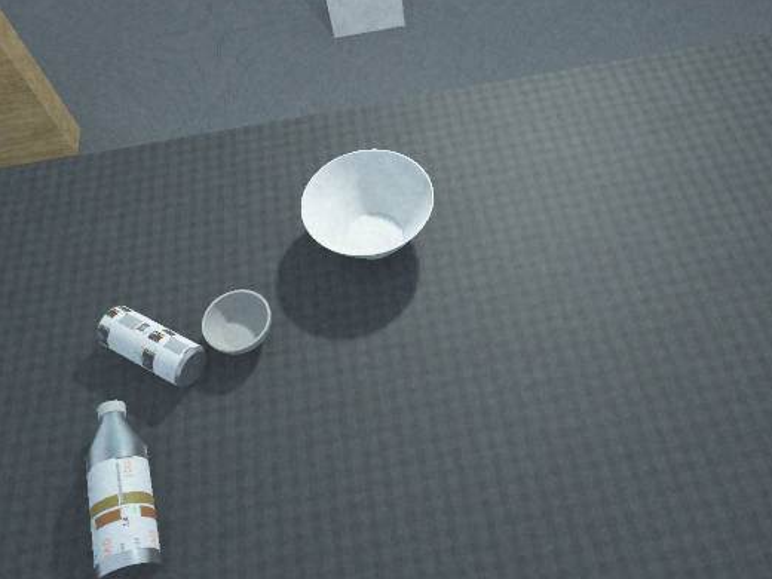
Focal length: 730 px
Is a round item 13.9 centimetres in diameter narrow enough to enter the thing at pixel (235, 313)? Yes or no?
No
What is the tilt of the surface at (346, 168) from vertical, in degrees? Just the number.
29
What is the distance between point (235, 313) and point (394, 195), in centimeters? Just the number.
26.2
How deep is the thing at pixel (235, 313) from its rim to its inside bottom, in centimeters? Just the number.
3.1
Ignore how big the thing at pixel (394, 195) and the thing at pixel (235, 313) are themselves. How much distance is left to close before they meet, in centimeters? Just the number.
9.7
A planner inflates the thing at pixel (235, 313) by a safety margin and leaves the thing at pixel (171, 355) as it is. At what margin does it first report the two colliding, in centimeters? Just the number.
0.9
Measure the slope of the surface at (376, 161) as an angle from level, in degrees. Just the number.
62
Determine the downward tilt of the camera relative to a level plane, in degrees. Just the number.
58
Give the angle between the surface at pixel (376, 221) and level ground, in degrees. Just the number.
0
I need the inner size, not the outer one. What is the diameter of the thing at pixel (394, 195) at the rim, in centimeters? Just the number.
16.7
